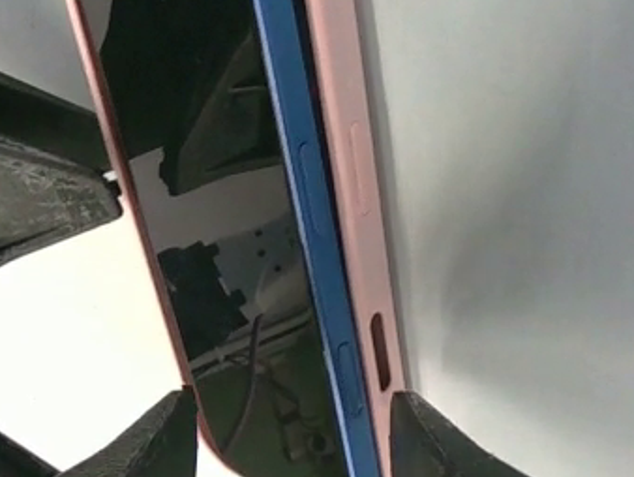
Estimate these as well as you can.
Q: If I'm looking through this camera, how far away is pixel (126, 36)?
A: About 15.7 cm.
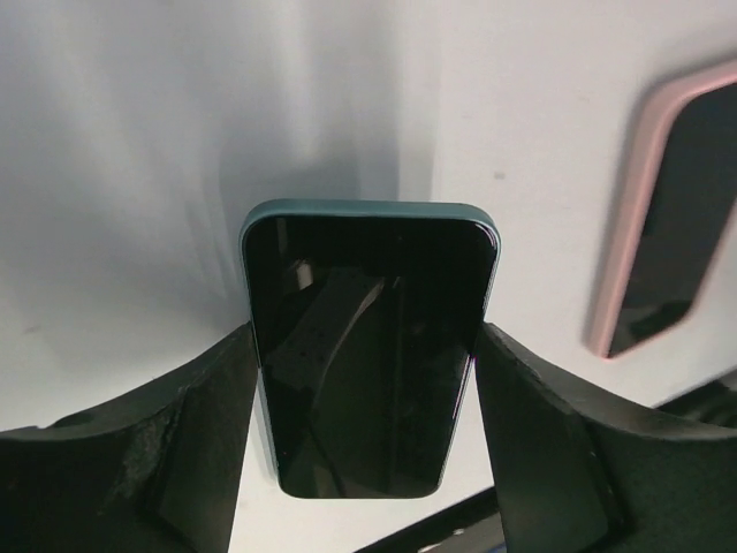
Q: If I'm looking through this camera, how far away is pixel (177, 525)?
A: About 8.4 cm.
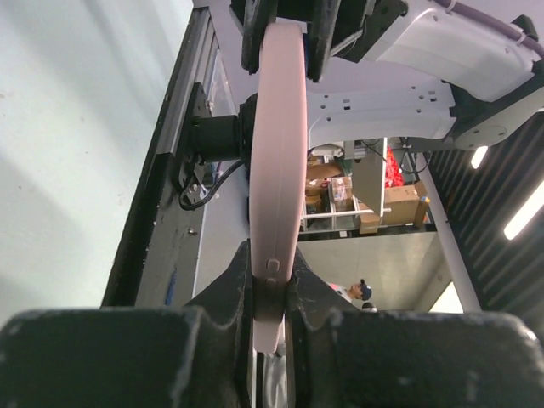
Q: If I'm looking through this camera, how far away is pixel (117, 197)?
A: About 28.3 cm.
